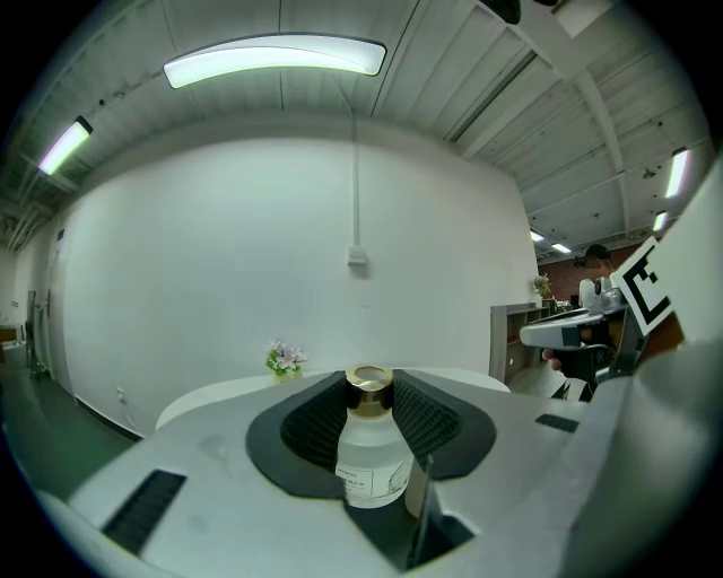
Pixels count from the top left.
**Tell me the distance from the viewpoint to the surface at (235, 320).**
0.699 m

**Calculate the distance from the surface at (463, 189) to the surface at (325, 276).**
1.229 m

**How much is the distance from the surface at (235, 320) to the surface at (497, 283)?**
1.669 m

